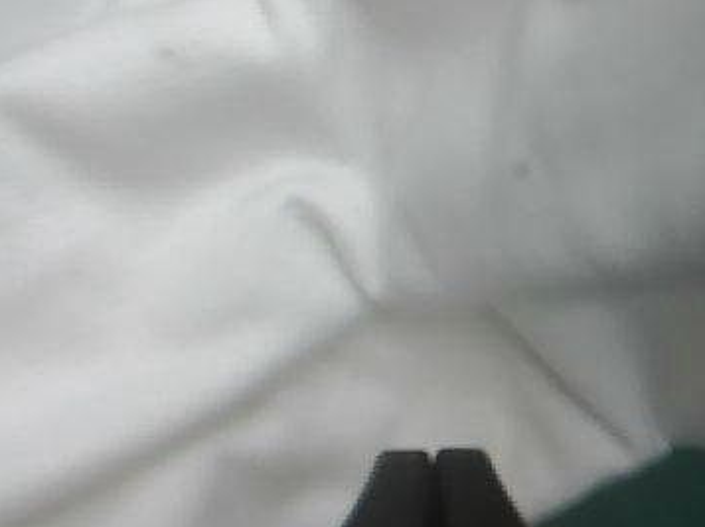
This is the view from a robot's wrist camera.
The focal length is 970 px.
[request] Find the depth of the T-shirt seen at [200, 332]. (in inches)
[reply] It's roughly 7.2 inches from the lens.
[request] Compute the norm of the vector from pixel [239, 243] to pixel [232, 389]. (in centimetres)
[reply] Looks like 2.7 centimetres.
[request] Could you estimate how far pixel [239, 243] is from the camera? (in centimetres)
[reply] Close to 18.4 centimetres.
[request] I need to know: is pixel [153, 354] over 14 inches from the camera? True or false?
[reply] false
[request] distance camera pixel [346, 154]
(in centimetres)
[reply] Maybe 18.9 centimetres.
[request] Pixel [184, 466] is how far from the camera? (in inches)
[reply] Maybe 7.2 inches.
